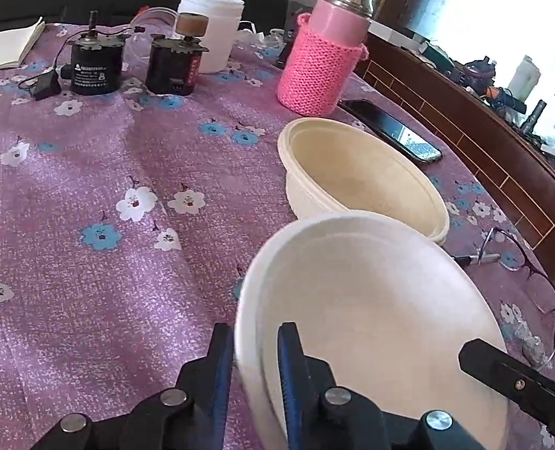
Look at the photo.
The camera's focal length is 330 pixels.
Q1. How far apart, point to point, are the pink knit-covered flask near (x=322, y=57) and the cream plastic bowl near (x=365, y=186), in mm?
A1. 163 millimetres

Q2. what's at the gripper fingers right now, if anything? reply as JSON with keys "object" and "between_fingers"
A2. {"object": "white bowl", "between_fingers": true}

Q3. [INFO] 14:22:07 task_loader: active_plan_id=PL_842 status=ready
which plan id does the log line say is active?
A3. The active plan id is PL_842.

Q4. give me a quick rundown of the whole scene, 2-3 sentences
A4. A purple cloth with white and blue flowers covers the surface, and a white bowl tilts up close to the camera with black gripper parts around it. Behind it are a cream bowl, a phone, a pink knit-covered flask, a white container and two dark cylindrical objects. A brown ledge with assorted items runs along the right, with a pair of glasses below it.

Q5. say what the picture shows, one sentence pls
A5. A wrist-camera view of black gripper fingers at the rim of a white bowl, over a purple floral cloth with various other items on it.

